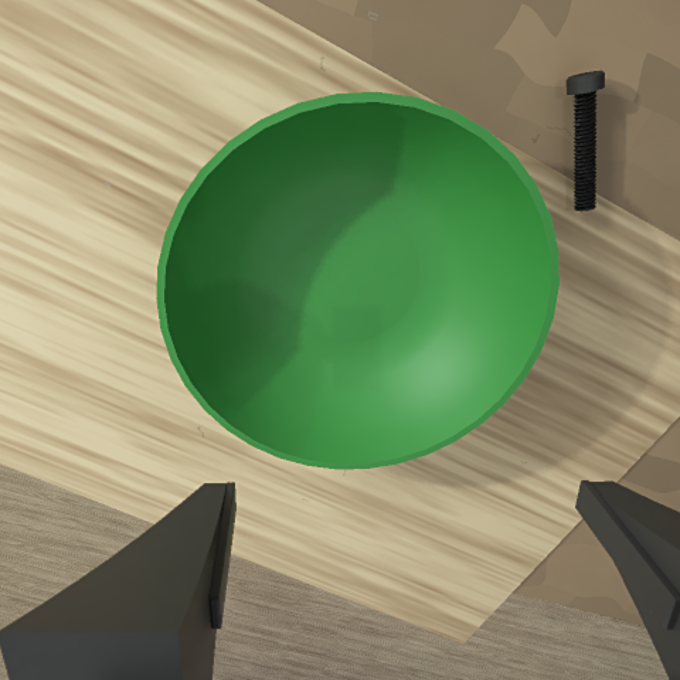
**For the tool to point directly at the bolt at (585, 136), does it move up or down in the camera picture?**
Up.

**For the hand to aim right at pixel (513, 51), up or down according to its camera?**
Up.

**How far is it, along the gripper's heading, from the fingertips to the bowl at (357, 281)?**
About 14.9 cm.

**Fingertips to pixel (174, 439): how far?**
About 19.6 cm.

